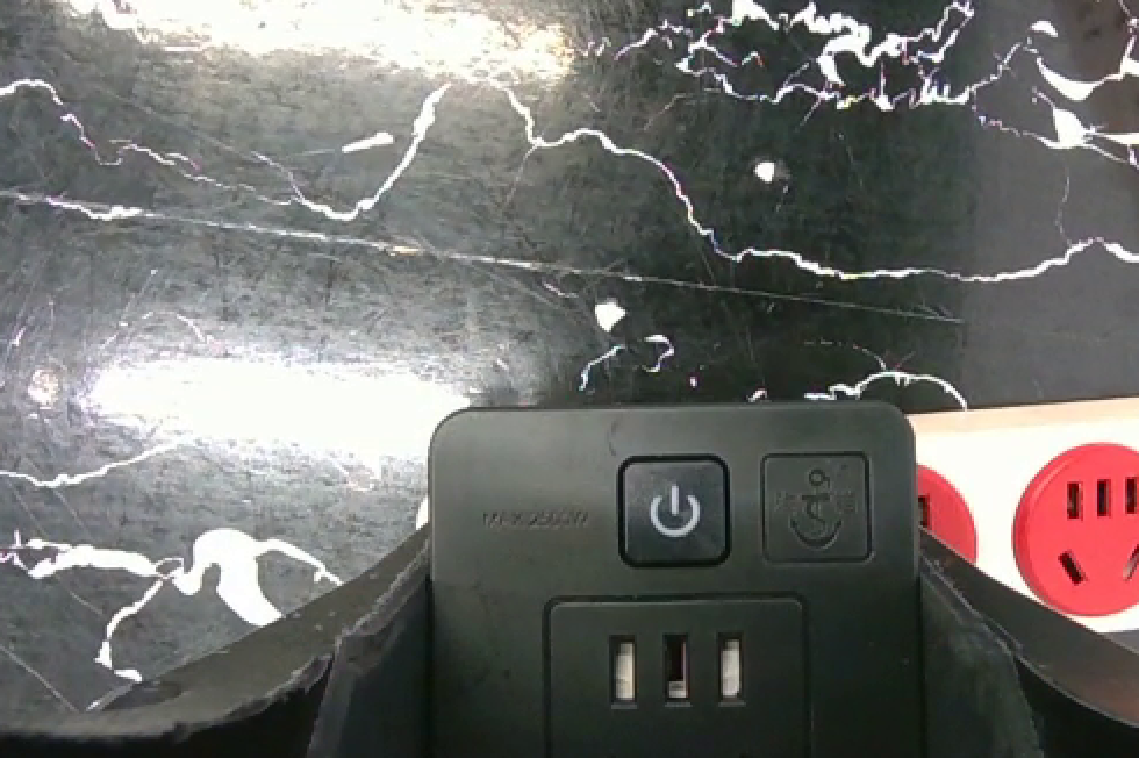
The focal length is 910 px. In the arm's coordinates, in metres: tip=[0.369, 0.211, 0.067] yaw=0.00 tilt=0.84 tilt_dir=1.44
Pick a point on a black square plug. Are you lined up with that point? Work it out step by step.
Black square plug: pixel (677, 647)
Going straight down, the gripper lands at: (674, 528)
Offset right in the image ≈ -0.005 m
Offset up in the image ≈ -0.006 m
Image right, in the arm's axes = (cos(yaw), sin(yaw)) = (cos(0.00), sin(0.00)) = (1.000, 0.000)
Image up, in the arm's axes = (-sin(yaw), cos(yaw)) = (0.000, 1.000)
Move = offset right × image right + offset up × image up = -0.005 × (1.000, 0.000) + (-0.006) × (0.000, 1.000) = (-0.005, -0.006) m
Target = tip + move = (0.369, 0.211) + (-0.005, -0.006) = (0.364, 0.205) m
Length of the move = √((-0.005)² + (-0.006)²) = 0.008 m
Lined up (within 0.02 m)? 0.008 < 0.02, so yes
